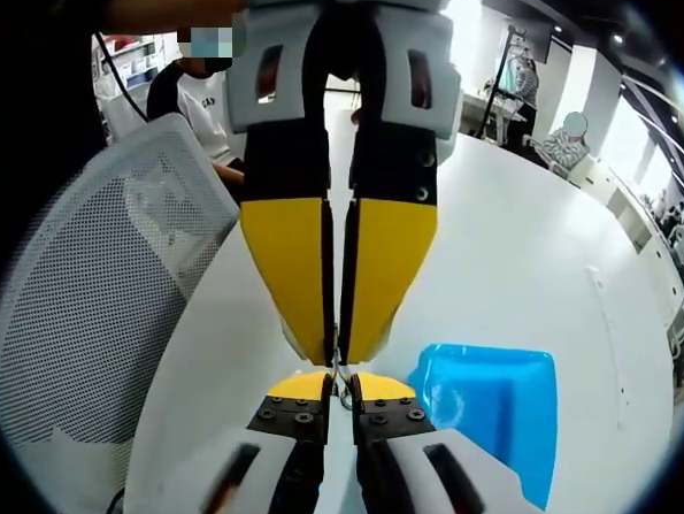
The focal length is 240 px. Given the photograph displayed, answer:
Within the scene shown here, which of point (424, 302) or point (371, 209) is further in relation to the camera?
point (424, 302)

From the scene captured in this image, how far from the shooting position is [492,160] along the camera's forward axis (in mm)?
481

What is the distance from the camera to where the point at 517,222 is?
320mm

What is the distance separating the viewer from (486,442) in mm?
128

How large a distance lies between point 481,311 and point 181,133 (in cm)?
37.1

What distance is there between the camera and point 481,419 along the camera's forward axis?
0.142 meters

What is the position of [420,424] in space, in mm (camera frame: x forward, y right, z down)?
(62, 25, 55)

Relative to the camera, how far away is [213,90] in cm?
59.6

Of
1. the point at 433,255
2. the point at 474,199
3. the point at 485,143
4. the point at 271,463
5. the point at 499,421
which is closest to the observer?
the point at 271,463

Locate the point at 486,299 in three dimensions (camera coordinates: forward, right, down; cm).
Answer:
(22.3, 15.4, 4.4)

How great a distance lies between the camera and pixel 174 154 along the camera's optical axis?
7.88 inches

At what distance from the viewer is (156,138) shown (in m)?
0.177

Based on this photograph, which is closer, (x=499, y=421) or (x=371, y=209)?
(x=371, y=209)

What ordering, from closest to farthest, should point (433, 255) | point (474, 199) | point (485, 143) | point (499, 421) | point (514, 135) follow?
point (499, 421) → point (433, 255) → point (474, 199) → point (485, 143) → point (514, 135)

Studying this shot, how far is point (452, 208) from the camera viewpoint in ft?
1.051

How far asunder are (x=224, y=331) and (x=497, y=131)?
246.8cm

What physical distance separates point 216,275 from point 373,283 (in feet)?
0.693

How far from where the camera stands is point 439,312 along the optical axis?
0.211 metres

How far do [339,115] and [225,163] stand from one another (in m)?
0.453

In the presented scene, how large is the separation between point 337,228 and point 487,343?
0.663 feet

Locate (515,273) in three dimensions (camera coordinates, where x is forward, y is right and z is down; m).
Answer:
(0.249, 0.219, 0.019)

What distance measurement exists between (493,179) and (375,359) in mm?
434

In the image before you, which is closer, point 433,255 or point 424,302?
point 424,302
